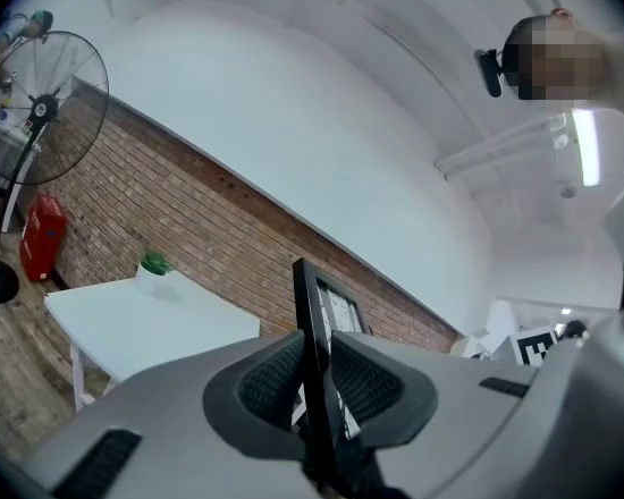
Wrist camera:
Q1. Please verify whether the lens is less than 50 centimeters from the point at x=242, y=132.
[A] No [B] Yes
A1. A

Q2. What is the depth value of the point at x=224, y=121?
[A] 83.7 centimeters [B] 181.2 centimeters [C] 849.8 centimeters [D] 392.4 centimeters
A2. A

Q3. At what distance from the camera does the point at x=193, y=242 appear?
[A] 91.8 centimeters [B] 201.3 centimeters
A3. A

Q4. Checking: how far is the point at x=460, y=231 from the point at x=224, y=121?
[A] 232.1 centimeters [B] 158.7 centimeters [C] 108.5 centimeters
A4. A

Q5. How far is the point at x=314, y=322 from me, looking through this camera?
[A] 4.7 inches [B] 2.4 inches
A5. A

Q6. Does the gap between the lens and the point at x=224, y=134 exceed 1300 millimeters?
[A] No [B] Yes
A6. A

